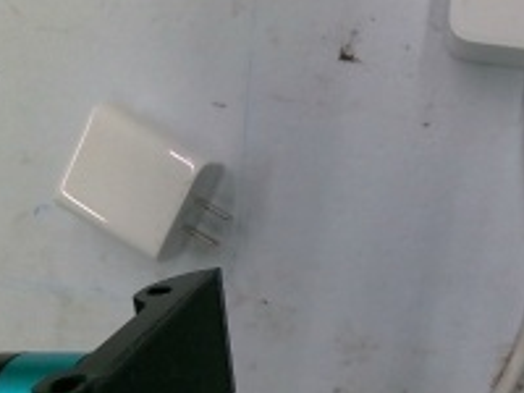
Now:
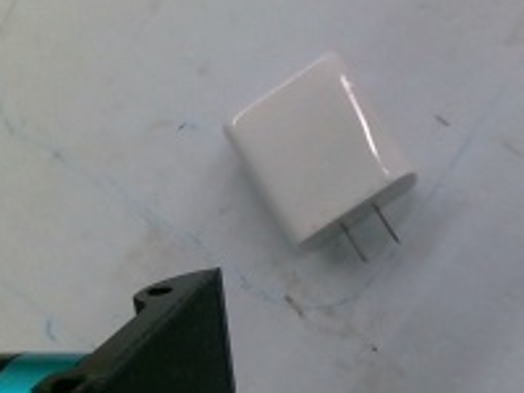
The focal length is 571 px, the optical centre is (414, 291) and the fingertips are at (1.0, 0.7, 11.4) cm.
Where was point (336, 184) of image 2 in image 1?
[158, 199]
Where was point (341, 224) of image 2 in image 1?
[186, 227]
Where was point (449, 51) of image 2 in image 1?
[195, 44]
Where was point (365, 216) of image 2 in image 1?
[200, 211]
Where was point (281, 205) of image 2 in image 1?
[128, 236]
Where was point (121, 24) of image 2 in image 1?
out of view
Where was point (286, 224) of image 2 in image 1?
[139, 248]
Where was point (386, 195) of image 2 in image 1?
[201, 189]
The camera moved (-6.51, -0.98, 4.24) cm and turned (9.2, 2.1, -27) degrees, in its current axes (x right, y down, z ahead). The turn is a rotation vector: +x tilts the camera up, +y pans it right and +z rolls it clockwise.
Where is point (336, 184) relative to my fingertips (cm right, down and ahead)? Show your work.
In image 1: (158, 199)
Lens distortion: small
Corrected for the turn = (158, 199) rotated by (-9.2, -2.1, 27) degrees = (189, 178)
Shift in x = 189 - 336 = -147 px
Pixels from centre = 189 - 414 = -225 px
Depth = (focal length × move right - pixels from centre × move ahead) / shift = (571 × (-6.51) - (-225) × 4.24) / (-147) = (-3717.21 - (-954)) / (-147) = -2763.21 / (-147) = 18.8 cm
Right of the camera = (x - centre x) × depth / focal length = (336 - 414) × 18.8 / 571 = -2.6 cm
Down from the camera = (y - centre y) × depth / focal length = (184 - 291) × 18.8 / 571 = -3.5 cm
Offset = (right, down, depth) - fingertips = (-2.6, -3.5, 18.8) - (1.0, 0.7, 11.4) = (-3.6, -4.2, 7.4) cm
Would closing now pinch that exact spot? no
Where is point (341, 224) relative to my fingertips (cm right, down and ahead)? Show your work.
In image 1: (186, 227)
Lens distortion: small
Corrected for the turn = (186, 227) rotated by (-9.2, -2.1, 27) degrees = (200, 215)
Shift in x = 200 - 341 = -141 px
Pixels from centre = 200 - 414 = -214 px
Depth = (focal length × move right - pixels from centre × move ahead) / shift = (571 × (-6.51) - (-214) × 4.24) / (-141) = (-3717.21 - (-907.36)) / (-141) = -2809.85 / (-141) = 19.9 cm
Right of the camera = (x - centre x) × depth / focal length = (341 - 414) × 19.9 / 571 = -2.5 cm
Down from the camera = (y - centre y) × depth / focal length = (224 - 291) × 19.9 / 571 = -2.3 cm
Offset = (right, down, depth) - fingertips = (-2.5, -2.3, 19.9) - (1.0, 0.7, 11.4) = (-3.5, -3.0, 8.5) cm
Would closing now pinch that exact spot? no
